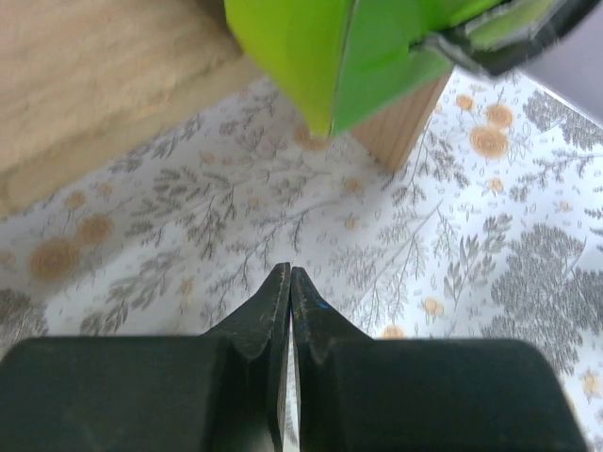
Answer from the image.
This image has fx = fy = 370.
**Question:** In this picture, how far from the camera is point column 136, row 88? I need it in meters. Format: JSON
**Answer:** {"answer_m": 0.113}

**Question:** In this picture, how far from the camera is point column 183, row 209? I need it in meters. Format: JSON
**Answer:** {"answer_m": 0.335}

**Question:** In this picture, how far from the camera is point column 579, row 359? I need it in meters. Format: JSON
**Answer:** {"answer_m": 0.291}

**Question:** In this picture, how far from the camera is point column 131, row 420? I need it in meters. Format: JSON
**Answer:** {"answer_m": 0.029}

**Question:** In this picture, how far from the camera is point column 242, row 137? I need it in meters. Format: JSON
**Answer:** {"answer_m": 0.371}

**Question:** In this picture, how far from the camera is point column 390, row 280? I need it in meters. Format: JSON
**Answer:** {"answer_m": 0.314}

